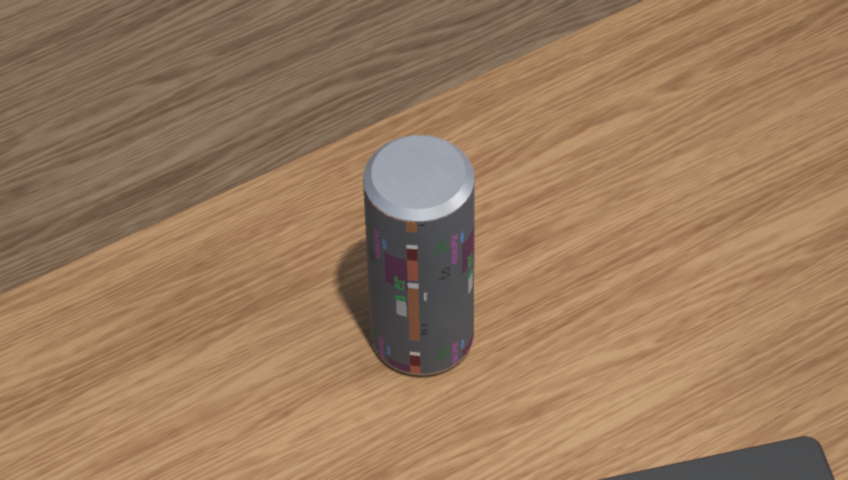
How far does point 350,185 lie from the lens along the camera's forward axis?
1435mm

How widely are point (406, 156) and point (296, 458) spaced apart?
0.551 feet

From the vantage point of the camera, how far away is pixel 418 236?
1.263 m

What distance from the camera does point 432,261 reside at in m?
1.280

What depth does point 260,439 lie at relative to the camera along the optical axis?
1.335 metres

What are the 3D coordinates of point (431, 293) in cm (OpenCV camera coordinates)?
(0.4, 2.6, 130.0)

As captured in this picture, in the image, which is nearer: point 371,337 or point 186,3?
point 371,337

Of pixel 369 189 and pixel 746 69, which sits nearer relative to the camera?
pixel 369 189

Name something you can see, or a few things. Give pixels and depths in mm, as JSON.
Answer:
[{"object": "can", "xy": [420, 253], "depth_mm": 1273}]

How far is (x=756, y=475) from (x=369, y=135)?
0.300 m

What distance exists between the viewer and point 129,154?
2.379 m

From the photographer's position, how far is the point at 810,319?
1.376 meters

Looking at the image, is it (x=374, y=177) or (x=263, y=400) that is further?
(x=263, y=400)

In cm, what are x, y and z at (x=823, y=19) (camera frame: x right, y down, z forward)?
(22.5, -12.4, 150.5)

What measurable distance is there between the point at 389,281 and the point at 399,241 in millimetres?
36

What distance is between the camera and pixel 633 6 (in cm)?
151.3

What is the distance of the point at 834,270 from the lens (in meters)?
1.395

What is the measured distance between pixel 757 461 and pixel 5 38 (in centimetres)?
131.6
